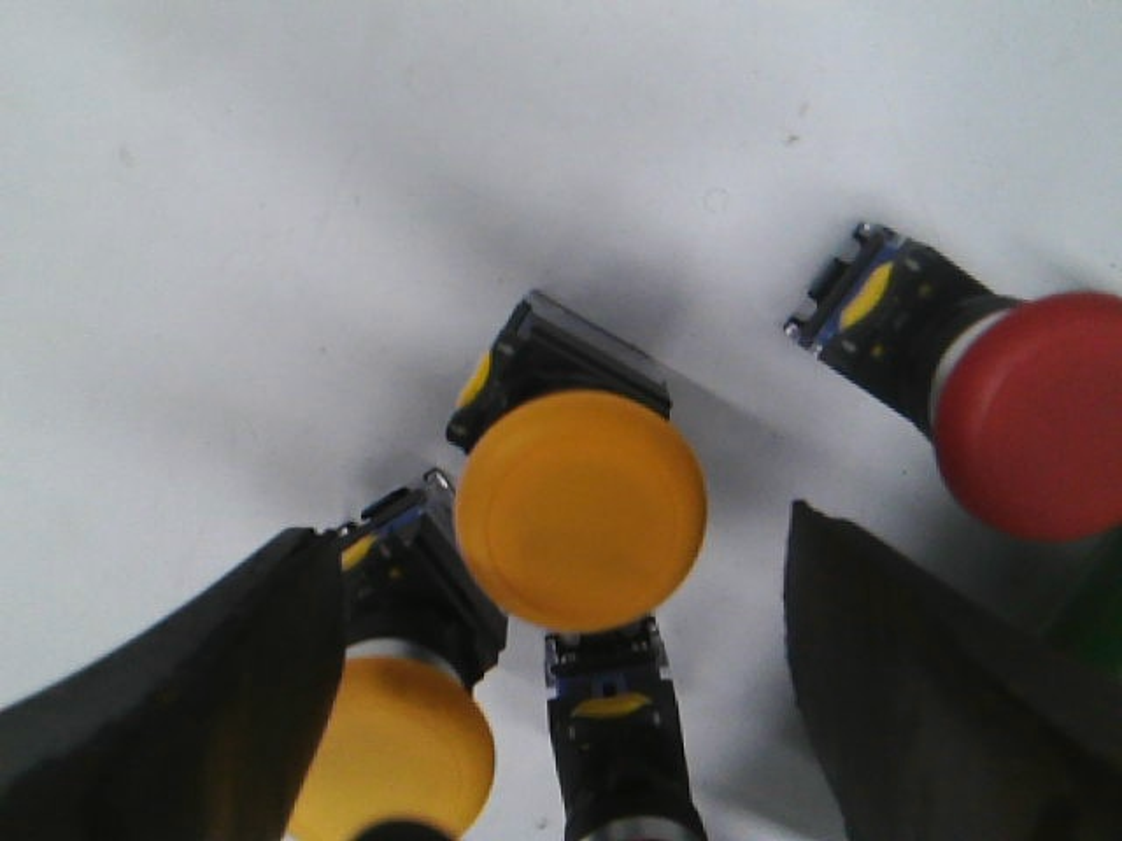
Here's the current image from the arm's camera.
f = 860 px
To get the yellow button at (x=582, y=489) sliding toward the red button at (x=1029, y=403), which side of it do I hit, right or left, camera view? Left.
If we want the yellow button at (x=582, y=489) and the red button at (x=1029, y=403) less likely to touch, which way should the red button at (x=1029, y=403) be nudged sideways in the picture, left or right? Right.
